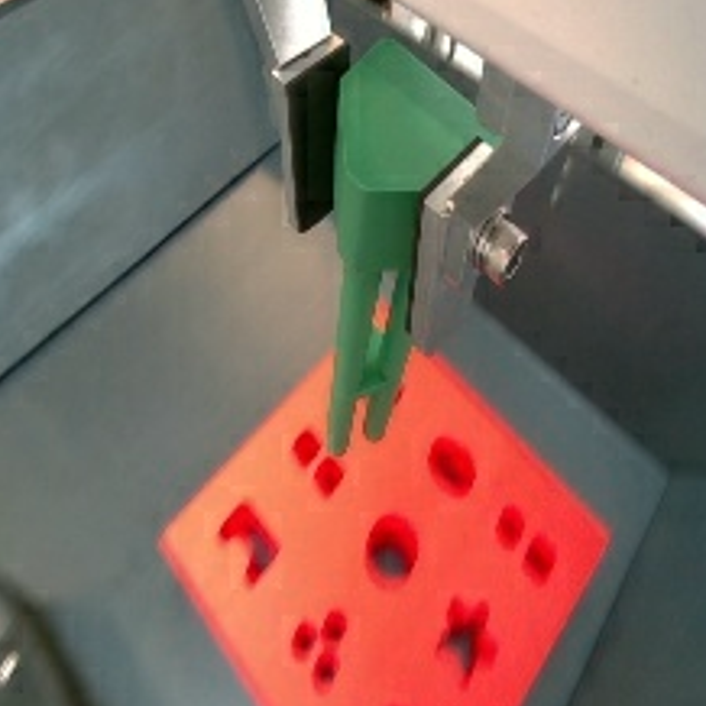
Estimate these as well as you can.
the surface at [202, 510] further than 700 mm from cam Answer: No.
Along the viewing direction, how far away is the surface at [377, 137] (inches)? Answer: I'd estimate 5.0 in.
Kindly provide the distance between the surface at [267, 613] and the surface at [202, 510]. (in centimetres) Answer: The distance is about 7.5 cm.
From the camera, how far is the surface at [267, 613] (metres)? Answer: It's roughly 0.336 m from the lens.
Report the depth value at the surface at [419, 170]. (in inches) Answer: Roughly 4.9 in from the viewpoint.
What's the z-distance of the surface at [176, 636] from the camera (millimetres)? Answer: 376 mm, roughly.
